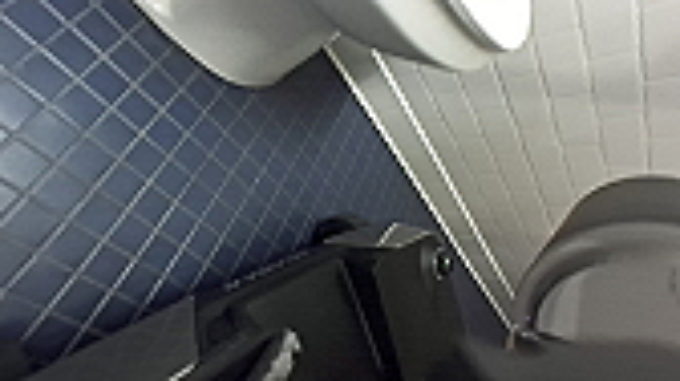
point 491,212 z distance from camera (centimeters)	118
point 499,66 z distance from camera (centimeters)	77
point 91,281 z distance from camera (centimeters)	49
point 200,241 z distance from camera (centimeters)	61
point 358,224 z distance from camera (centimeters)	78
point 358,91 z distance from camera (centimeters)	96
